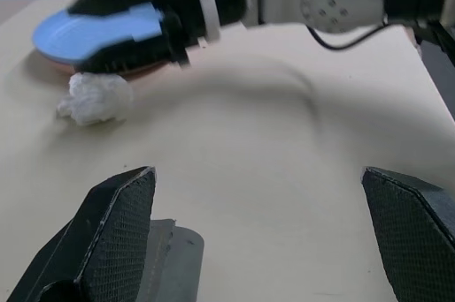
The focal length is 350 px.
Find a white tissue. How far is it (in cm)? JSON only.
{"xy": [98, 97], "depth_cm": 30.3}
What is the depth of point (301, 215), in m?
0.239
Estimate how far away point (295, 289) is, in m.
0.201
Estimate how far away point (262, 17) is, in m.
0.308
